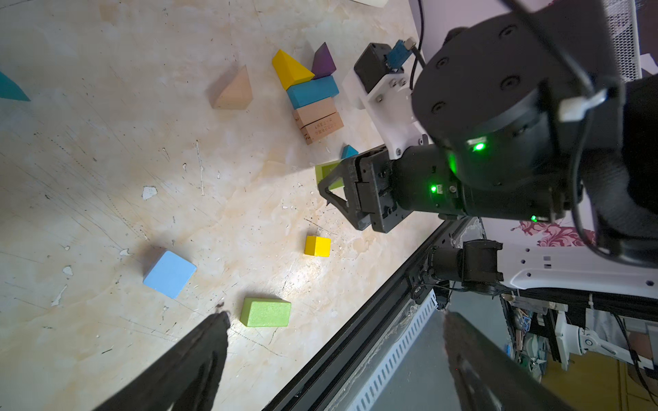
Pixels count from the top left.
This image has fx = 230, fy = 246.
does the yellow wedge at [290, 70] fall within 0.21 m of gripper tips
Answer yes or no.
No
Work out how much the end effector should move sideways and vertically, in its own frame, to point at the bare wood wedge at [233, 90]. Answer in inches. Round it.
Go 4 in to the left and 3 in up.
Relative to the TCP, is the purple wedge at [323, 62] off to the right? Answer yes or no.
No
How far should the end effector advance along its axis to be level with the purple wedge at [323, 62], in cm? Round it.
It's 34 cm.
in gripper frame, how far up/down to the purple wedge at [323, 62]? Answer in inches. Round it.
The up/down offset of the purple wedge at [323, 62] from the tool axis, in the end effector's frame, is 4 in up.
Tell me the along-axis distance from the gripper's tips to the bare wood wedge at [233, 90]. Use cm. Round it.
22 cm from the fingertips.
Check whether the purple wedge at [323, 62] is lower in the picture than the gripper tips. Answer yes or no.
No.
